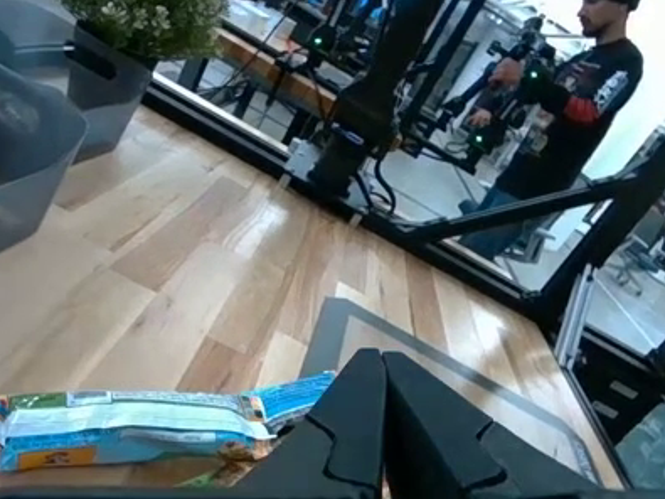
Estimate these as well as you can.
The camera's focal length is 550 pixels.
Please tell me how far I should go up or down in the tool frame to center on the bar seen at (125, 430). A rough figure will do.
In the gripper frame, the vertical correction needed to align with the bar seen at (125, 430) is 0.09 meters down.
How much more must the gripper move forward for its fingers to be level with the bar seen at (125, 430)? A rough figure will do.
The approach depth from the fingertips to the bar seen at (125, 430) is about 0.12 meters.
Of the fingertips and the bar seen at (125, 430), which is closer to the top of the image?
The fingertips are closer to the top edge than the bar seen at (125, 430).
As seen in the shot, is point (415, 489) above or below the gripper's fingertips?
In the shot, point (415, 489) is below the gripper's fingertips.
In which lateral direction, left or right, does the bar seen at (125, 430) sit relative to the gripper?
In the photo, the bar seen at (125, 430) is found to the left of the gripper.
